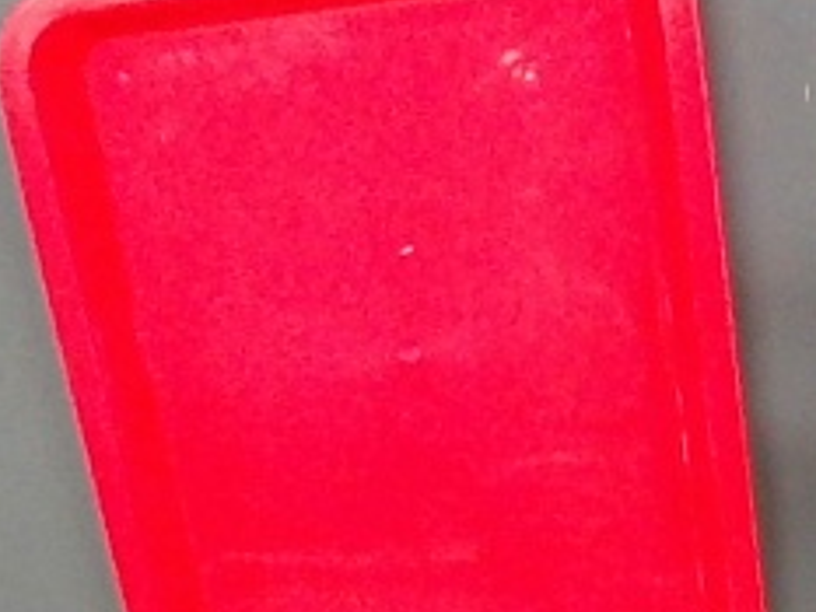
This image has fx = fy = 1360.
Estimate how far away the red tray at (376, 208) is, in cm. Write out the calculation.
True size ≈ 26.7 cm
Edge pixels: (71, 382), (731, 297)
Apparent size = sqrt((731 - 71)^2 + (382 - 297)^2) = 665 px
Depth = focal length * true size / apparent size = 1360 * 26.7 / 665 = 54.6 cm
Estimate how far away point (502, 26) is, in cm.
52.8
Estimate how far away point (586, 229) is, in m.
0.549
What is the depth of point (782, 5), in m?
0.526
